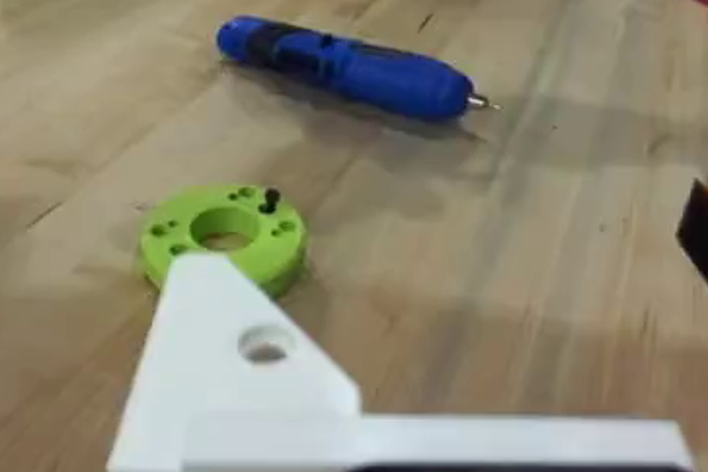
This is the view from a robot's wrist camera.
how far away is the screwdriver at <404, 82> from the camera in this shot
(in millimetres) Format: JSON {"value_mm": 508}
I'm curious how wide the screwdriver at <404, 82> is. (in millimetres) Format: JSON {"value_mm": 42}
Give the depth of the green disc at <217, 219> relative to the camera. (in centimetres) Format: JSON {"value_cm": 40.4}
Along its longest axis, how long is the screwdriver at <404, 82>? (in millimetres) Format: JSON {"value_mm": 223}
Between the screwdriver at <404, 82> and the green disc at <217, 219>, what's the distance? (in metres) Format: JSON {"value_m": 0.179}
